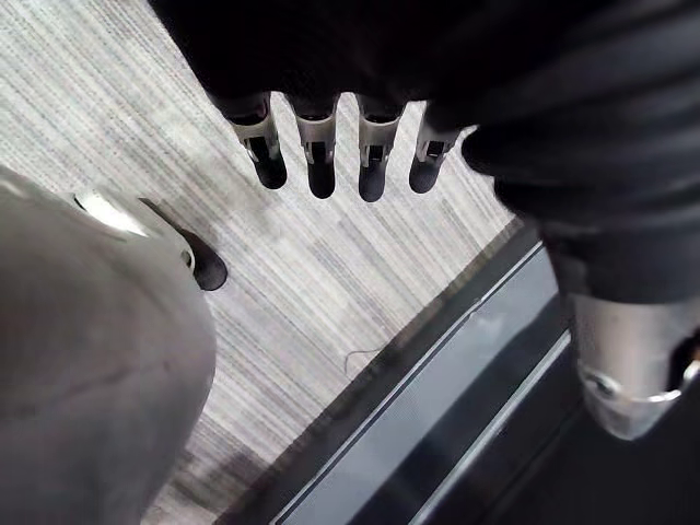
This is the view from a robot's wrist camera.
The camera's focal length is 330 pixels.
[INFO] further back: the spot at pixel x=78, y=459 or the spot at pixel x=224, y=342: the spot at pixel x=224, y=342
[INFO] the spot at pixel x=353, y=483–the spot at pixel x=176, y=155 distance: 564 millimeters
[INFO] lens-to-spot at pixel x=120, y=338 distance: 162 millimeters
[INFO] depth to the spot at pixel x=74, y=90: 456 millimeters
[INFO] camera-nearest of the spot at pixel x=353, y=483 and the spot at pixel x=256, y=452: the spot at pixel x=353, y=483
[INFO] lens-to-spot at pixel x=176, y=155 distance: 503 millimeters
